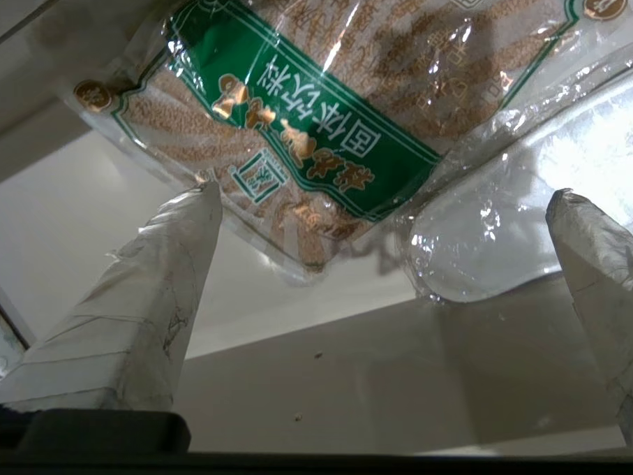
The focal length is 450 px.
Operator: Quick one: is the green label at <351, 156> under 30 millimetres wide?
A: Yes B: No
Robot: B
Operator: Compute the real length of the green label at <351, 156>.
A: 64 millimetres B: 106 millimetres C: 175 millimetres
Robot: C
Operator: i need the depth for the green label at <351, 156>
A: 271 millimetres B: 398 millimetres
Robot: A
